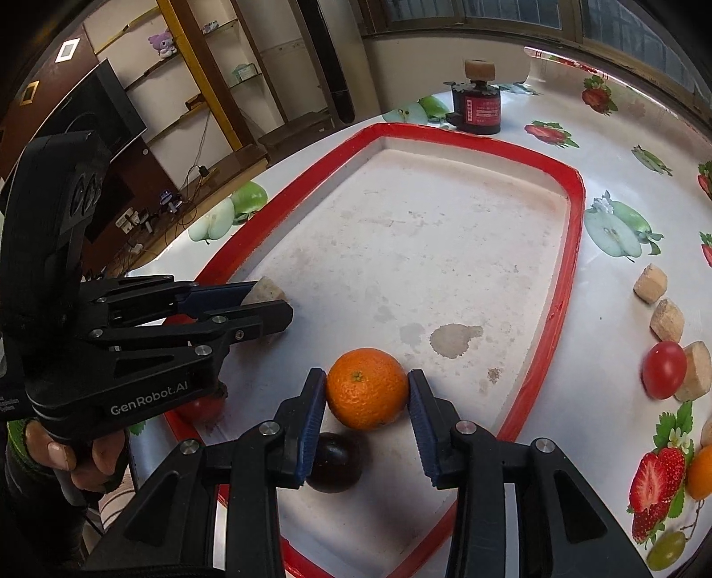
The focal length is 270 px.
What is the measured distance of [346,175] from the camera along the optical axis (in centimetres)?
23.9

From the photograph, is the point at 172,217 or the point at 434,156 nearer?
the point at 434,156

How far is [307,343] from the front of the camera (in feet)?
0.512

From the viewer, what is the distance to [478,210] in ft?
0.591

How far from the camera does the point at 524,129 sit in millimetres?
245

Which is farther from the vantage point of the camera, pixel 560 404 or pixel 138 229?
pixel 138 229

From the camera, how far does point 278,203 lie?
0.659 ft

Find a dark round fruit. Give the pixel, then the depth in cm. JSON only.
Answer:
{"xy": [334, 463], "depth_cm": 9.9}

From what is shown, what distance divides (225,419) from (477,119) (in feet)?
1.189

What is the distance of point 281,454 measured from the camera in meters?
0.070

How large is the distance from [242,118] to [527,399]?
81.75 inches

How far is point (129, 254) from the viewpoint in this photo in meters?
1.275

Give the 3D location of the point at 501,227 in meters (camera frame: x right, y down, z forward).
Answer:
(0.096, -0.054, 0.168)

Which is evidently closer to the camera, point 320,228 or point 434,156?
point 320,228

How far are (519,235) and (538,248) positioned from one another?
16mm

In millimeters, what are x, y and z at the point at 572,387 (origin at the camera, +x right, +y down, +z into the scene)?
(110, 42, 107)

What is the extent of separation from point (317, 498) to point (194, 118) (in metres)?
2.112

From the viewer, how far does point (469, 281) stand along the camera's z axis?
0.501 feet
